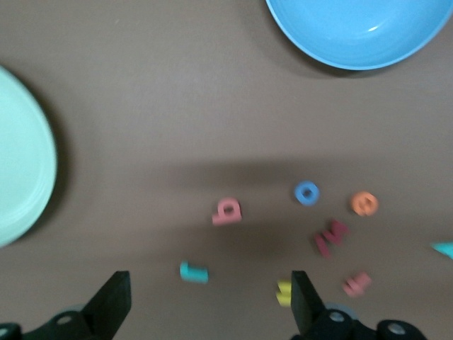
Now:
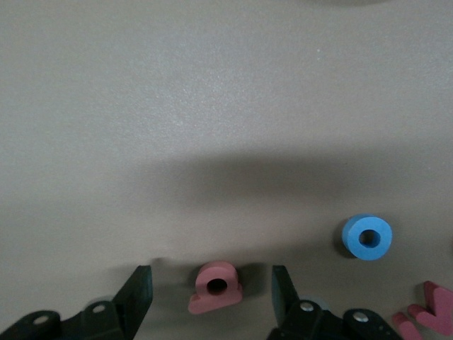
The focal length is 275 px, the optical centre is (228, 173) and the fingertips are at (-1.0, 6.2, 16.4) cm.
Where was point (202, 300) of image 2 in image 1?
[220, 218]
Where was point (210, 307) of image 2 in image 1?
[225, 222]
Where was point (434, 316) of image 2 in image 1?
[333, 235]
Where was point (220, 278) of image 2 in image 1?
[230, 205]
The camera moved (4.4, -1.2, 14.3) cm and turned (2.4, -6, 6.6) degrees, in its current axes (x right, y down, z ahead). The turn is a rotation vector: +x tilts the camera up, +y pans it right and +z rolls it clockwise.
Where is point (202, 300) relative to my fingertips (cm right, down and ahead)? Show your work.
Same point in image 1: (220, 218)
Lens distortion: small
Without the rotation = (220, 218) rotated by (-2.4, 6, -6.6) degrees = (255, 229)
Parallax in y = 229 - 300 = -71 px
Pixels from centre = 229 - 173 = 56 px
Depth = (focal length × move down - pixels from centre × move ahead) / parallax = (275 × (-1.2) - 56 × 14.3) / (-71) = (-330 - 800.8) / (-71) = -1130.8 / (-71) = 15.9 cm
Right of the camera = (x - centre x) × depth / focal length = (202 - 228) × 15.9 / 275 = -1.5 cm
Down from the camera = (y - centre y) × depth / focal length = (300 - 173) × 15.9 / 275 = 7.3 cm
Offset = (right, down, depth) - fingertips = (-1.5, 7.3, 15.9) - (-1.0, 6.2, 16.4) = (-0.5, 1.1, -0.5) cm
Would the fingertips close on that exact spot? maybe
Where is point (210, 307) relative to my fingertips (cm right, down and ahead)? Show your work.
Same point in image 1: (225, 222)
Lens distortion: small
Without the rotation = (225, 222) rotated by (-2.4, 6, -6.6) degrees = (260, 233)
Parallax in y = 233 - 307 = -74 px
Pixels from centre = 233 - 173 = 60 px
Depth = (focal length × move down - pixels from centre × move ahead) / parallax = (275 × (-1.2) - 60 × 14.3) / (-74) = (-330 - 858) / (-74) = -1188 / (-74) = 16.1 cm
Right of the camera = (x - centre x) × depth / focal length = (210 - 228) × 16.1 / 275 = -1.1 cm
Down from the camera = (y - centre y) × depth / focal length = (307 - 173) × 16.1 / 275 = 7.8 cm
Offset = (right, down, depth) - fingertips = (-1.1, 7.8, 16.1) - (-1.0, 6.2, 16.4) = (-0.1, 1.6, -0.3) cm
Would the fingertips close on that exact spot? maybe
